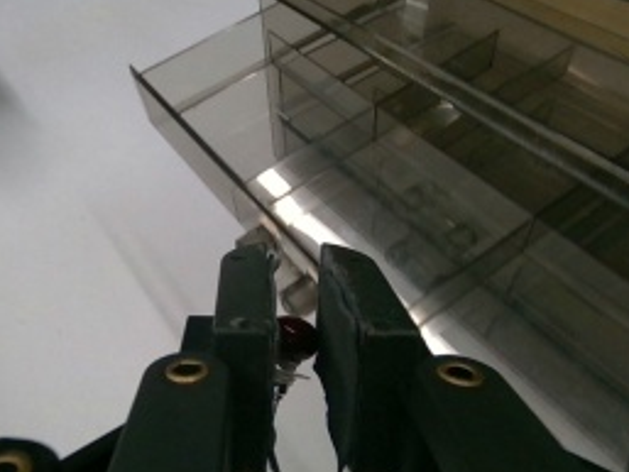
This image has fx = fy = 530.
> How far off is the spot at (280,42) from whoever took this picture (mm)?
Approx. 240mm
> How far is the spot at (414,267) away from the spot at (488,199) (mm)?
Approx. 72mm
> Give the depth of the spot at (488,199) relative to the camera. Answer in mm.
Approx. 189mm
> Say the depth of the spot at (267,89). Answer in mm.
Approx. 264mm
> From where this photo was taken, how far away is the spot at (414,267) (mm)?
Approx. 254mm
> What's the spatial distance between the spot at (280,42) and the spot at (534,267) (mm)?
Approx. 141mm
